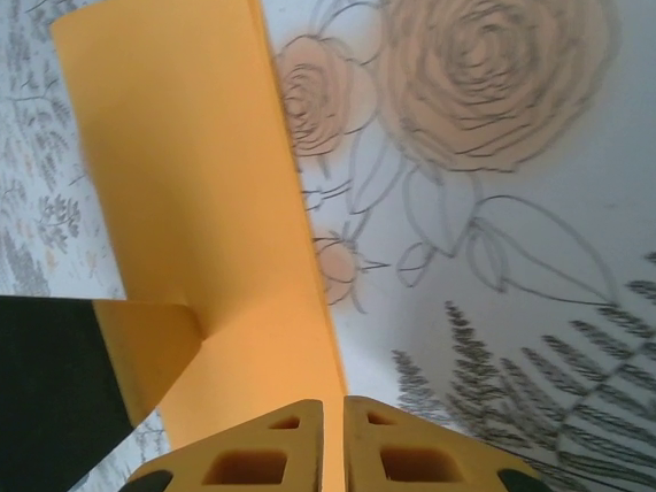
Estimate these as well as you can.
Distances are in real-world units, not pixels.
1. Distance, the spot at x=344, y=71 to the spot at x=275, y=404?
3.9 inches
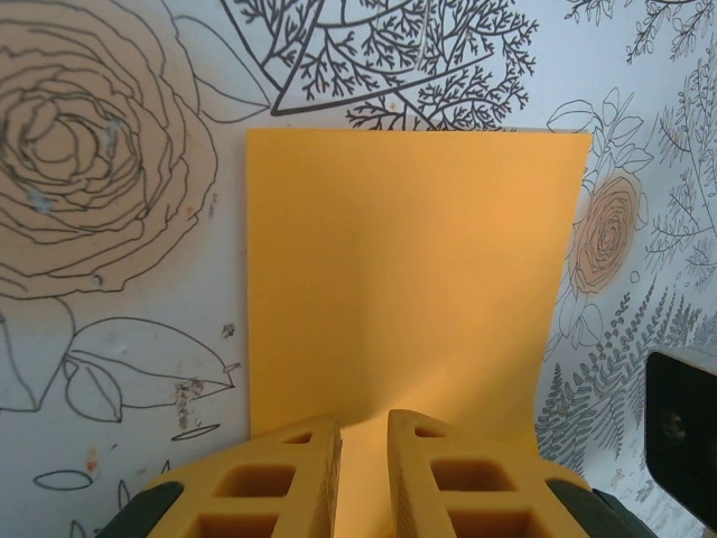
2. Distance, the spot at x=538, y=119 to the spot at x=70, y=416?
4.3 inches
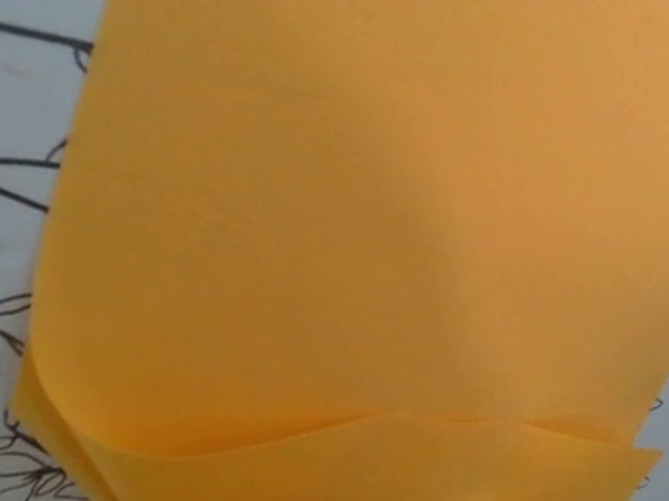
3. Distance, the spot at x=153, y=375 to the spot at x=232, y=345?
0.3 inches
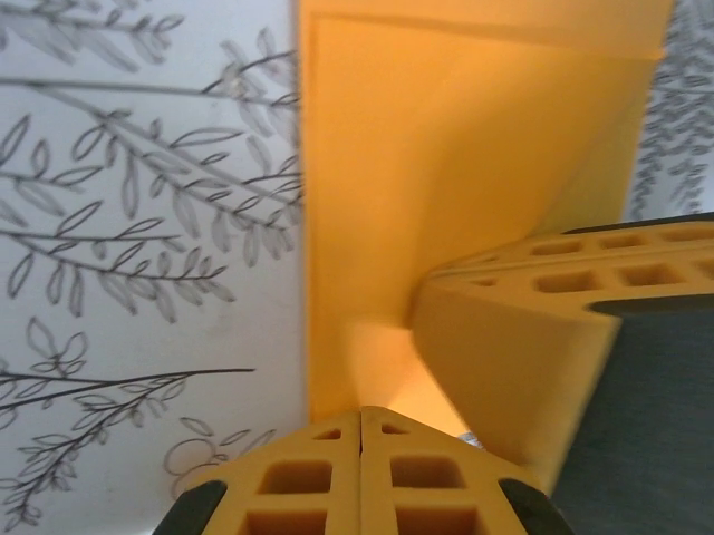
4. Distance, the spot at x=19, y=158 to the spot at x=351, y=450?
2.5 inches
